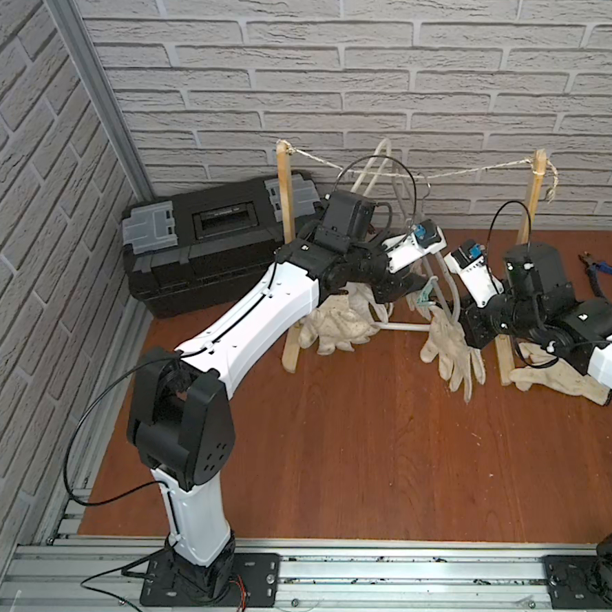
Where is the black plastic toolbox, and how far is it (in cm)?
(195, 255), 95.0 cm
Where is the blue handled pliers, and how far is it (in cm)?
(593, 268), 113.9 cm
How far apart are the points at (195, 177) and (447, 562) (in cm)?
94.1
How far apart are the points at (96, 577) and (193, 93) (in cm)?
83.4
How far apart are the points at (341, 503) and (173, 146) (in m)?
0.82
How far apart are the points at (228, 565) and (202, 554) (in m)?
0.07
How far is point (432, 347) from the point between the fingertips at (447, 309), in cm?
14.0
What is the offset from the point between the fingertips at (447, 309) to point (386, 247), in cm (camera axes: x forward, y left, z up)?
-5.5, 10.0, 9.7
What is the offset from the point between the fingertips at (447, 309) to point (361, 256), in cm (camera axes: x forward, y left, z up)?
-9.2, 13.8, 8.2
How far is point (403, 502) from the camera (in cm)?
83.0
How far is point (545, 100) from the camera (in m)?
1.01
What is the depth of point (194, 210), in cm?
101.4
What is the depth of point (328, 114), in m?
1.04
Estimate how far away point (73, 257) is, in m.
0.91
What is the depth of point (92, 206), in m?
0.98
